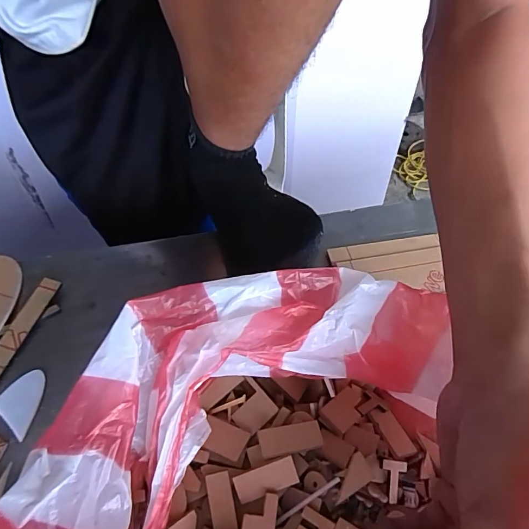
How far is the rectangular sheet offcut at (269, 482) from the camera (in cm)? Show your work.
Edge pixels: (234, 490), (296, 469)
Real span ≈ 4.1 cm
Apparent span = √((296 − 234)² + (490 − 469)²) = 65 px
Focal length ≈ 400 px
Distance = focal length × real span / apparent span = 400 × 4.1 / 65 = 25.2 cm
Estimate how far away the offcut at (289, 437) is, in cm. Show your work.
Edge pixels: (259, 445), (321, 432)
Real span ≈ 4.1 cm
Apparent span = √((321 − 259)² + (445 − 432)²) = 63 px
Distance = focal length × real span / apparent span = 400 × 4.1 / 63 = 26.0 cm
